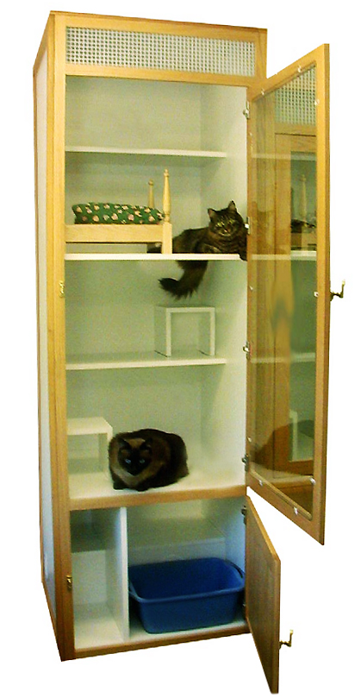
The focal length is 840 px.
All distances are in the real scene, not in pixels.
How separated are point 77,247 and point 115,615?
1.46 meters

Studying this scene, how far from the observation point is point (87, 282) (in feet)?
11.3

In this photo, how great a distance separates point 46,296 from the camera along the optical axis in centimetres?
309

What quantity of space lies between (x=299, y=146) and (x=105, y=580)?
1.87 metres

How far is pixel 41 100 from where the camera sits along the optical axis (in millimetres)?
3291

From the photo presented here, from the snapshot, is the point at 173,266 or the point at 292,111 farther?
the point at 173,266

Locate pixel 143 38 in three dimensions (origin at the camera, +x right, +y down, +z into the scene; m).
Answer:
(-0.13, -1.12, 3.02)

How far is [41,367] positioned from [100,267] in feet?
1.63

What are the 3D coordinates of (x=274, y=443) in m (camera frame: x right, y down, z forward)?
(0.34, 0.35, 3.05)

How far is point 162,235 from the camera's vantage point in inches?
126

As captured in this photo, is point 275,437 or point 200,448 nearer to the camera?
point 275,437

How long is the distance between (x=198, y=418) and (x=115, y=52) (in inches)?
60.6

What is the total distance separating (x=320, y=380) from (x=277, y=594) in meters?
0.75

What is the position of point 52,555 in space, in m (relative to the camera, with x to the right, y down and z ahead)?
(-0.51, 0.82, 3.34)

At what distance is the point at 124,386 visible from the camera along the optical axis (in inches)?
138

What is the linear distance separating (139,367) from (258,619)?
112cm

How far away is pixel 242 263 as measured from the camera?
3.28 meters

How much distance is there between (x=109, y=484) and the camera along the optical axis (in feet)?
10.6

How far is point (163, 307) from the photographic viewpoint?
3.51 metres

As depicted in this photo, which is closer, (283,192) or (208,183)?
(283,192)

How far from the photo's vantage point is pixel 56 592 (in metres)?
3.15
